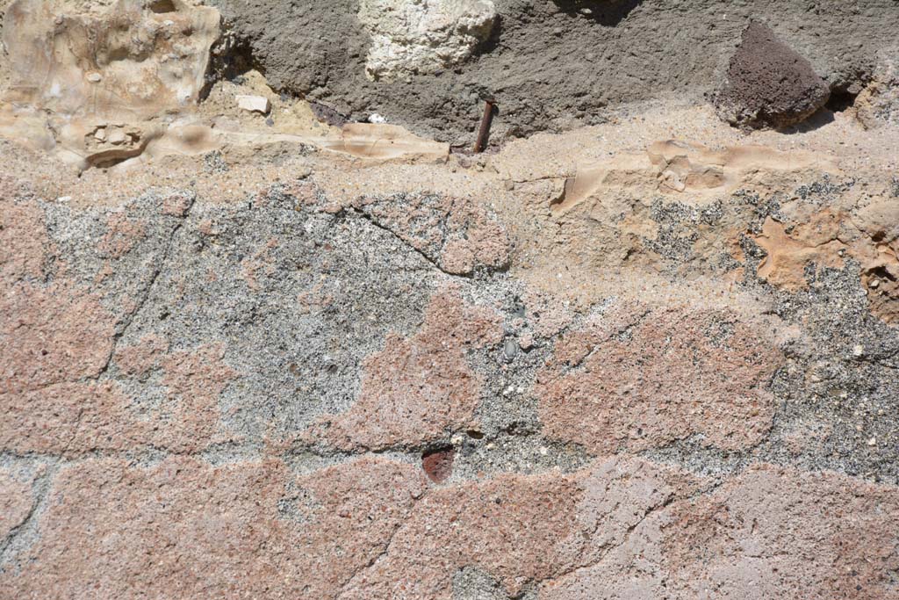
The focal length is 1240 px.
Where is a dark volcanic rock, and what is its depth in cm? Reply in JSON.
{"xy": [769, 83], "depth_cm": 113.7}
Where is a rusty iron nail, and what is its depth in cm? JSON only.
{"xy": [485, 126], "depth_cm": 118.0}
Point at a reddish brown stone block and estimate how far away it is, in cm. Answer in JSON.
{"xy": [658, 381], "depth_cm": 109.3}
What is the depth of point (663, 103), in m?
1.168
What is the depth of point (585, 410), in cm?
109.7
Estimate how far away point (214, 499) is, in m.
1.081
